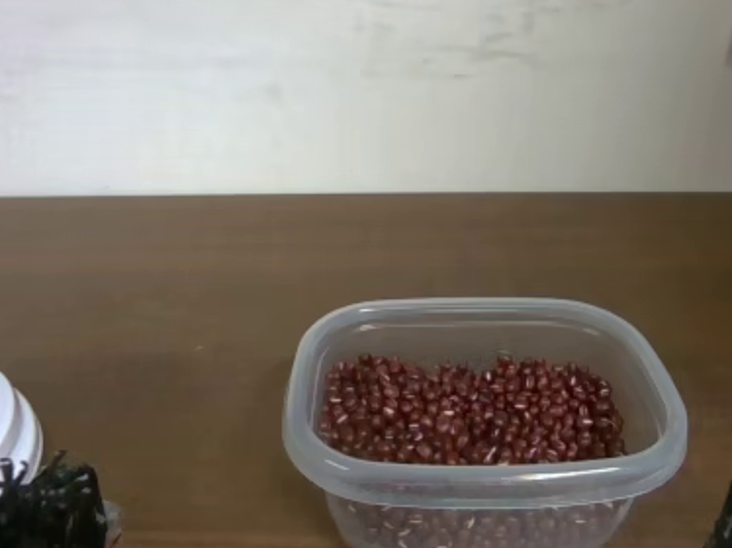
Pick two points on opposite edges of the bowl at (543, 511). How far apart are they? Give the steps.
Real size: about 15.3 cm
Edge pixels: (284, 430), (686, 430)
Apparent size = 686 - 284 = 402 px
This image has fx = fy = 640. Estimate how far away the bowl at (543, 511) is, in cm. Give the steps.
Distance = focal length * real size / apparent size = 640 * 15.3 / 402 = 24.4 cm
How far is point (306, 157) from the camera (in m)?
0.60
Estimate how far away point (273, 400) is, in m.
0.37
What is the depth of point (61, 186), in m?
0.60
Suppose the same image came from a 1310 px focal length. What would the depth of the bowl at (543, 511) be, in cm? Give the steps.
Distance = focal length * real size / apparent size = 1310 * 15.3 / 402 = 49.9 cm
